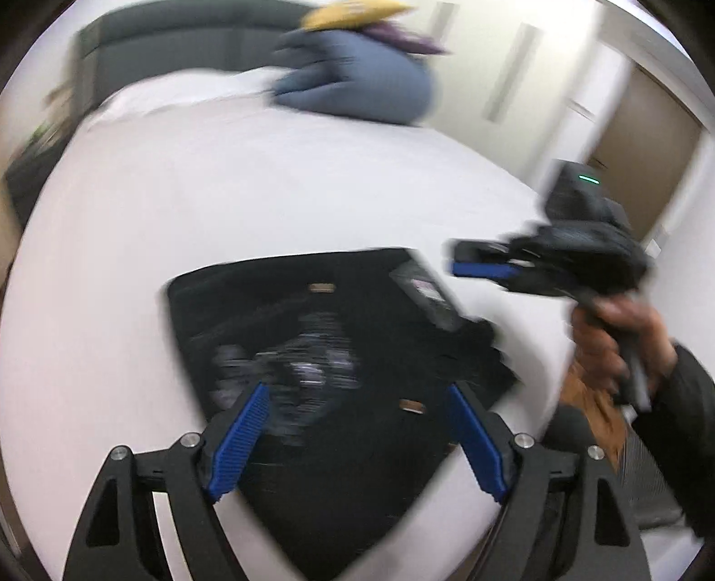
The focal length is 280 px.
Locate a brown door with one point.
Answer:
(646, 144)

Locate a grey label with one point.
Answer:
[424,290]

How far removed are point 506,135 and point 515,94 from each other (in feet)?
1.21

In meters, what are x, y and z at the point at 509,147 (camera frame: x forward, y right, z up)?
(1.704, 1.182, 1.129)

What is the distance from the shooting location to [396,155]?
75.2cm

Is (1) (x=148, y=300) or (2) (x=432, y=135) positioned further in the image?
(2) (x=432, y=135)

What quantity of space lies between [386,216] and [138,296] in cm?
41.0

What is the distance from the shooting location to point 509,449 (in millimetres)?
70

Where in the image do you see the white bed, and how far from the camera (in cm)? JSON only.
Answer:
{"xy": [265, 185], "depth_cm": 45.2}

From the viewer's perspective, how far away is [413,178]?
2.157 ft

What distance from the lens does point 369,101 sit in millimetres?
868

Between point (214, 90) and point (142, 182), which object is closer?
point (142, 182)

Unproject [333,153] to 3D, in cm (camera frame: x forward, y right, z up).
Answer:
(63.7, -5.9, 34.7)

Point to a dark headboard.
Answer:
(174,44)

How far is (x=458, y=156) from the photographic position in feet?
3.28

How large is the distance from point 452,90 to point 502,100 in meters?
0.39

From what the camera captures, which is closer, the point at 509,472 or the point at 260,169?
the point at 509,472

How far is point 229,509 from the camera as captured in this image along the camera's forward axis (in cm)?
14.3

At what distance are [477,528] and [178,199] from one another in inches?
23.10

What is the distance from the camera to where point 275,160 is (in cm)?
53.6

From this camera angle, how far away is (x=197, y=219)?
1.144 ft
